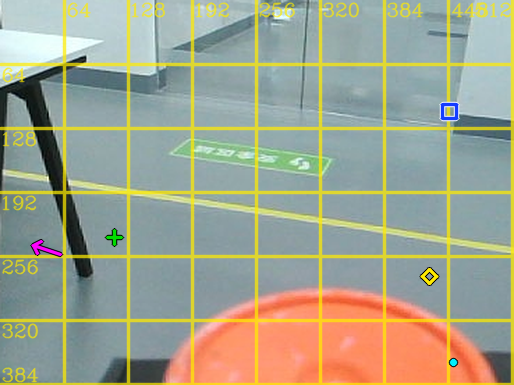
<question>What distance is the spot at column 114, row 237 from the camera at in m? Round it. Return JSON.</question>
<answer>{"result_m": 2.5}</answer>
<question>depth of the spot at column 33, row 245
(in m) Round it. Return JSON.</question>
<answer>{"result_m": 2.4}</answer>
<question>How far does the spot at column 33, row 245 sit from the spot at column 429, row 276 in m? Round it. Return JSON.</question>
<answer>{"result_m": 1.3}</answer>
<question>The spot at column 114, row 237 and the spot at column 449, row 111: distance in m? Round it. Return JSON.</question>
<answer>{"result_m": 2.2}</answer>
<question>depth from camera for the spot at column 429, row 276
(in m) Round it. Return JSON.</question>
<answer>{"result_m": 2.3}</answer>
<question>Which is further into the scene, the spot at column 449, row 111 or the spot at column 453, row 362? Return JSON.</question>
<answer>{"result": "spot at column 449, row 111"}</answer>
